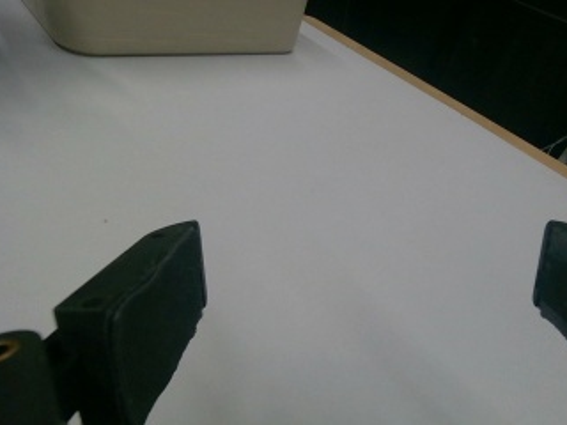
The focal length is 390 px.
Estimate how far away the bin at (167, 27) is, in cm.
36.6
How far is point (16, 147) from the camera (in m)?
0.22
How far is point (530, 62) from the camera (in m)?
1.61
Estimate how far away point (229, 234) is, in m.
0.21
